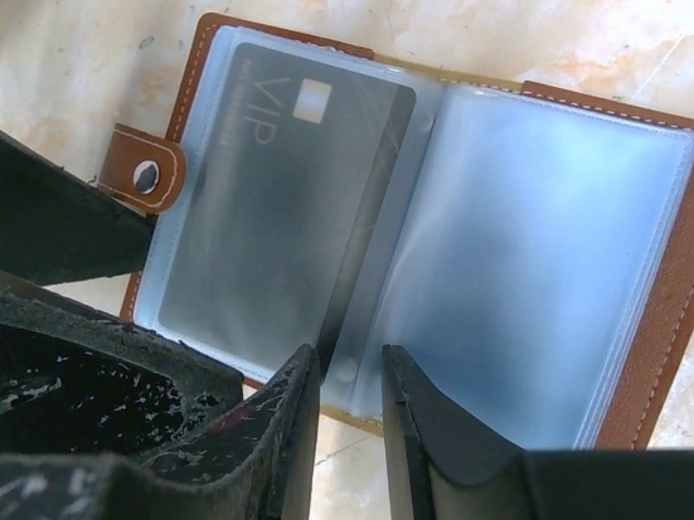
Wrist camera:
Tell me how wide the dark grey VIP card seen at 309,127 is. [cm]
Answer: roughly 5.4cm
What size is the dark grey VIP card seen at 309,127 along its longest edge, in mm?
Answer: I make the dark grey VIP card seen at 309,127 about 87mm.
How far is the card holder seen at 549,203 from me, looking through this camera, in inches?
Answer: Close to 5.6in.
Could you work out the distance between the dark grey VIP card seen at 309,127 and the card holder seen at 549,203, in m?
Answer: The distance is about 0.069m.
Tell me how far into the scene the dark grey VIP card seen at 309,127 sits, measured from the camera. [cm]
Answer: Depth: 15.5cm.
